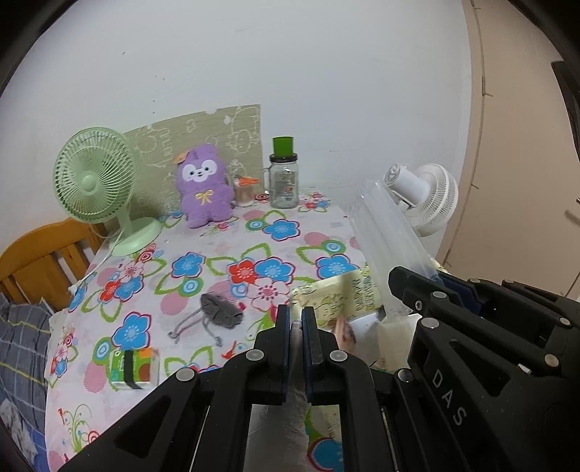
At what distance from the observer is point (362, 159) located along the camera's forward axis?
2.445 ft

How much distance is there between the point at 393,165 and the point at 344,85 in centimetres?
32.5

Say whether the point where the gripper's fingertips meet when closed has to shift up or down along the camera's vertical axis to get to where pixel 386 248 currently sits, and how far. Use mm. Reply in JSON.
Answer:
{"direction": "up", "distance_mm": 38}

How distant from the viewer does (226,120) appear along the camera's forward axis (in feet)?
1.75

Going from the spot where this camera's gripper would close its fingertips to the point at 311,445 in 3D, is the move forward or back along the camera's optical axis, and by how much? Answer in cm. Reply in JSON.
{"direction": "forward", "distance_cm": 4.0}

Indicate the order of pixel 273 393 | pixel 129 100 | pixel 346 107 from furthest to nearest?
pixel 346 107 → pixel 129 100 → pixel 273 393

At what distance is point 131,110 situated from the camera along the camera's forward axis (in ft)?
1.31

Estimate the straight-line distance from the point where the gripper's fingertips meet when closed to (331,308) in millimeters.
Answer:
135

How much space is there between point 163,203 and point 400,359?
70.3cm

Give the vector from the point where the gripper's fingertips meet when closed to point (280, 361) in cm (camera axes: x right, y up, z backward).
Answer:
(-0.4, -0.6, 5.3)

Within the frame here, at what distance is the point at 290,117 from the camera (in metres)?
0.59

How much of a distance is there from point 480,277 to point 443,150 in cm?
70.7

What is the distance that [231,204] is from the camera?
621mm

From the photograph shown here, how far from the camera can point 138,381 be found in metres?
0.20

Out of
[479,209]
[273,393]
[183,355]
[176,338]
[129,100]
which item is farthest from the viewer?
[479,209]

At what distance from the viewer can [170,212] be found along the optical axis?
2.033ft

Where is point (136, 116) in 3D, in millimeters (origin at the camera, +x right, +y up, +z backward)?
(-434, 382, -419)

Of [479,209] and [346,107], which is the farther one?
[479,209]

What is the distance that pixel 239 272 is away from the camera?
39.6 cm

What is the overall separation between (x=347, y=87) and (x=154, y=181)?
0.68 m

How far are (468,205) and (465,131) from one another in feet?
1.35

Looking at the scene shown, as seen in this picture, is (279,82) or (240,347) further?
(279,82)

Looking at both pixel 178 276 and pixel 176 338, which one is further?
pixel 178 276

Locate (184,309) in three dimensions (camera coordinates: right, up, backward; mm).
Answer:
(-176, -91, -325)

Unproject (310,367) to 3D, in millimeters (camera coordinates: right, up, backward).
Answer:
(7, -42, -74)

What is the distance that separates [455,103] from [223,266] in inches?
48.94

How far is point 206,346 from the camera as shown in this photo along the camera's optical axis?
274 millimetres
